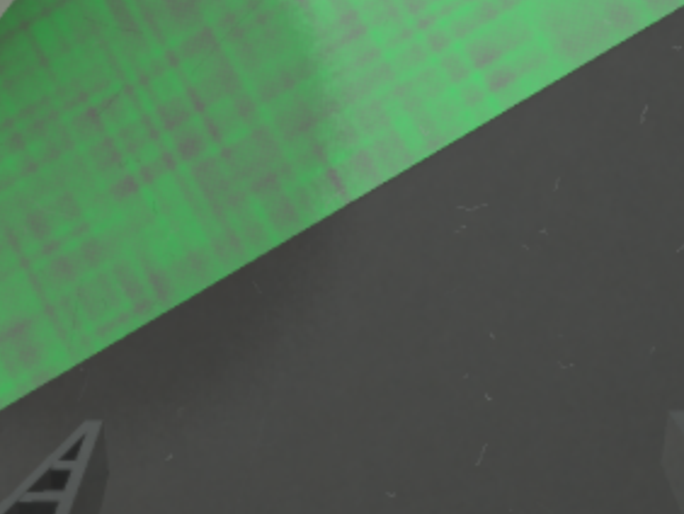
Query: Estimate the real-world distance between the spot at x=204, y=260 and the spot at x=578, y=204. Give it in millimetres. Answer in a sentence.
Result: In the real scene, the spot at x=204, y=260 and the spot at x=578, y=204 are separated by 119 millimetres, point to point.
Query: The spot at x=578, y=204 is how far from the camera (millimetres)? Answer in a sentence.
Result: Measured from the camera, the spot at x=578, y=204 is 305 millimetres away.
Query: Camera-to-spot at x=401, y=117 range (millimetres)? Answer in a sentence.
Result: From the lens, the spot at x=401, y=117 is about 308 millimetres away.
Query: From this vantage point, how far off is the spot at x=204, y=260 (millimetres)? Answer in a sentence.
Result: The camera sees the spot at x=204, y=260 at a depth of 314 millimetres.
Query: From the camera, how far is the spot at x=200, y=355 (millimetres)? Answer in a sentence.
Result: In this image, the depth of the spot at x=200, y=355 is roughly 315 millimetres.
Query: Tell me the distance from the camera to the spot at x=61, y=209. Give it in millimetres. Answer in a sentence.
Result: From the lens, the spot at x=61, y=209 is about 317 millimetres away.
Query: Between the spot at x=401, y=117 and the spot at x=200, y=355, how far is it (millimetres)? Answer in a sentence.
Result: A string stretched from the spot at x=200, y=355 to the spot at x=401, y=117 would measure 99 millimetres.
